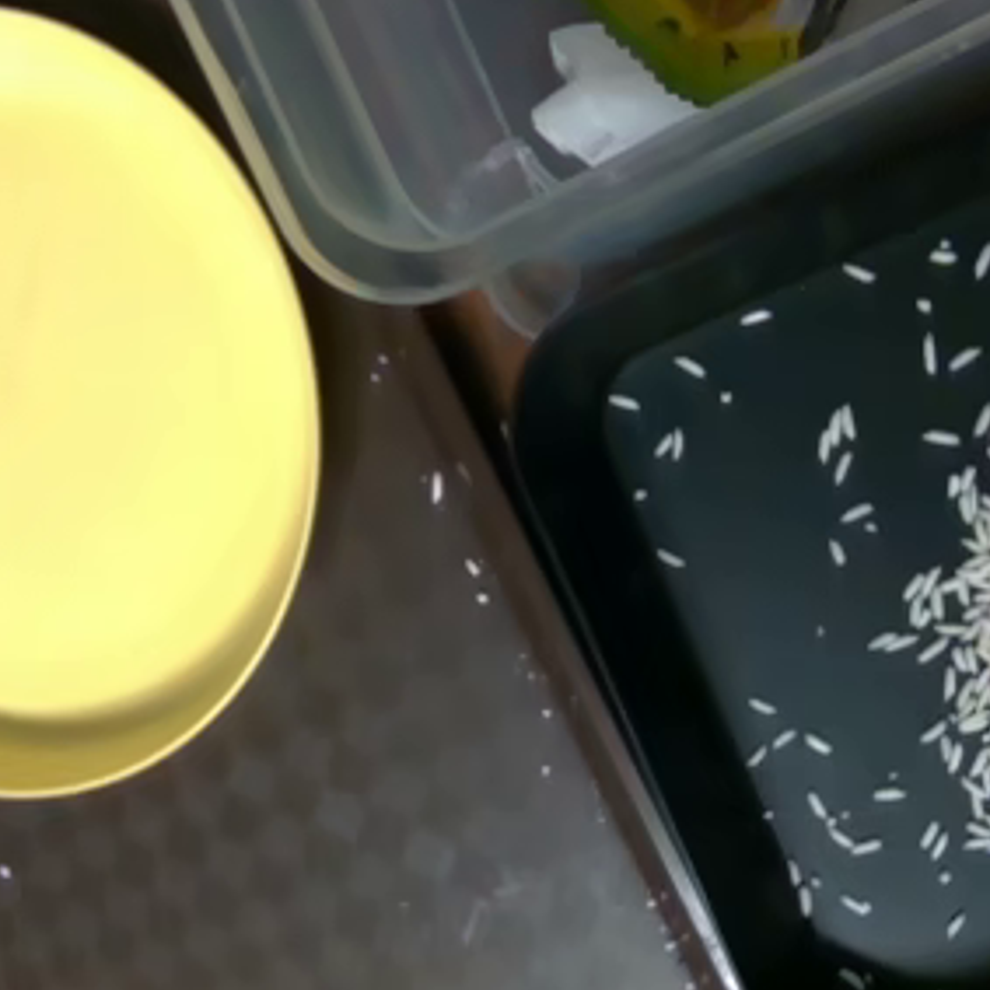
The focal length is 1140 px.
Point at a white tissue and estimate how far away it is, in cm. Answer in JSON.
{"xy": [610, 96], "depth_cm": 19.9}
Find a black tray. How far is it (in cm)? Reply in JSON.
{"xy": [809, 935], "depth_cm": 25.4}
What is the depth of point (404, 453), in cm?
26.0
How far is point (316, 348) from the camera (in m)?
0.26
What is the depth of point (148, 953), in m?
0.30
